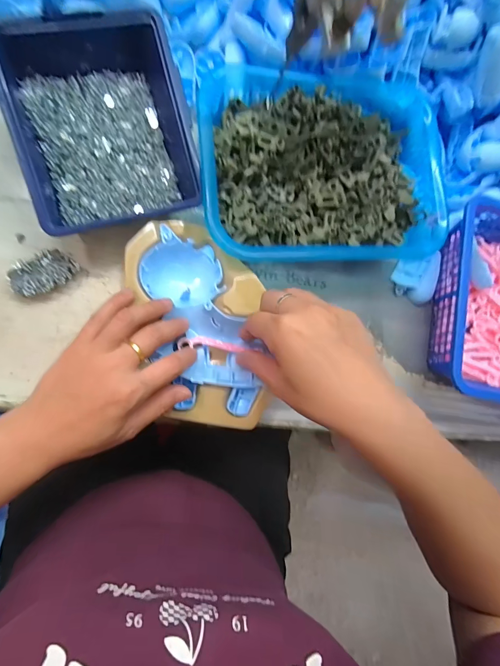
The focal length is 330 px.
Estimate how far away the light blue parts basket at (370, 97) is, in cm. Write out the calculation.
Endpoints: (199, 163), (442, 163)
Physical size ≈ 25.2 cm
Size in pixels = 442 − 199 = 243 px
Distance = focal length × physical size ÷ size in pixels = 330 × 25.2 ÷ 243 = 34.2 cm
